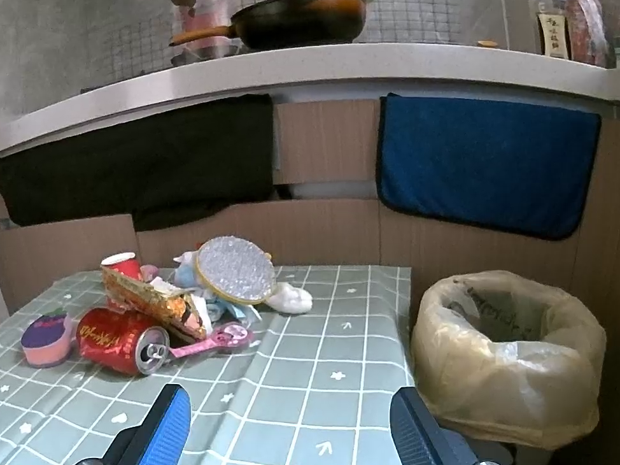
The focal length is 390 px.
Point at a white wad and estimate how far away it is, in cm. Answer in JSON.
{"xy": [293, 298], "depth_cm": 49.0}
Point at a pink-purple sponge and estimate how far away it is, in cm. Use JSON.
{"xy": [48, 344], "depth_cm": 40.0}
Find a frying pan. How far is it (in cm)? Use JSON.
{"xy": [300, 20], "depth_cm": 64.8}
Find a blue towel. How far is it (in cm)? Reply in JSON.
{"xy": [484, 169], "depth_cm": 52.5}
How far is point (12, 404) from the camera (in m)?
0.337
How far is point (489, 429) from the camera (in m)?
0.341
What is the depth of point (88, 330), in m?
0.395
